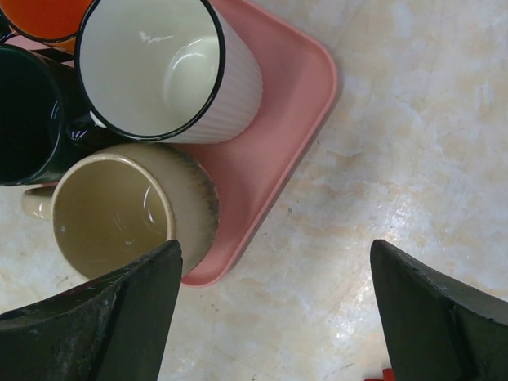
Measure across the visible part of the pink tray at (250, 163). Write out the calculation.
Real size ≈ 21.0 cm
Opposite edges: (219, 279), (280, 20)
Size in the image = √((280 - 219)² + (279 - 20)²) = 266 px
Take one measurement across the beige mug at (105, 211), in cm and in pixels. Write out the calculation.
Real size ≈ 13.0 cm
Opposite edges: (28, 214), (218, 207)
Size in the image = √((218 - 28)² + (214 - 207)²) = 190 px
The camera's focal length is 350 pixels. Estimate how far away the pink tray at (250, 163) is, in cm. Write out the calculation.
Depth = focal length × real size / size in the image = 350 × 21.0 / 266 = 27.6 cm
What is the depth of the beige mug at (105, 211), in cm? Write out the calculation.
Depth = focal length × real size / size in the image = 350 × 13.0 / 190 = 23.9 cm
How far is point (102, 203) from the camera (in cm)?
24.3
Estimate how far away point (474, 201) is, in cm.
26.1
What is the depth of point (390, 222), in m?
0.27
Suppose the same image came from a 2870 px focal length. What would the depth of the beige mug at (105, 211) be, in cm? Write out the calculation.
Depth = focal length × real size / size in the image = 2870 × 13.0 / 190 = 196.4 cm
